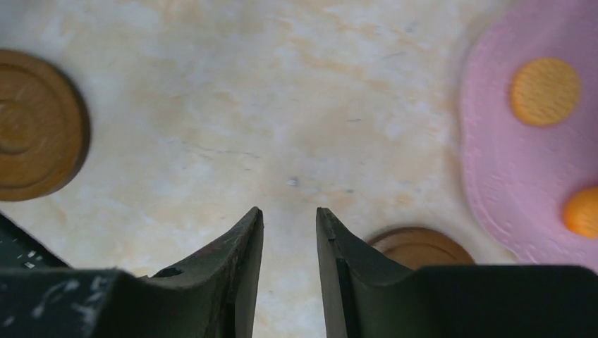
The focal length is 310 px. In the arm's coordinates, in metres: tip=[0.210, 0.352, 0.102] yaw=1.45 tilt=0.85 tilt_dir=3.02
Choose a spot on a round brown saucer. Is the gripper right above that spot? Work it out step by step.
Round brown saucer: pixel (44, 120)
Spot straight below the gripper: (291, 196)
Error right in the image: about -0.181 m
Error up in the image: about 0.055 m
Image right, in the arm's axes = (cos(yaw), sin(yaw)) = (cos(1.45), sin(1.45)) = (0.121, 0.993)
Image up, in the arm's axes = (-sin(yaw), cos(yaw)) = (-0.993, 0.121)
Move = error right * image right + error up * image up = -0.181 * (0.121, 0.993) + 0.055 * (-0.993, 0.121) = (-0.077, -0.173) m
Goal = tip + move = (0.210, 0.352) + (-0.077, -0.173) = (0.133, 0.179) m
Distance to move = sqrt((-0.077)^2 + (-0.173)^2) = 0.189 m
Lined up (within 0.02 m)? 0.189 >= 0.02, so no
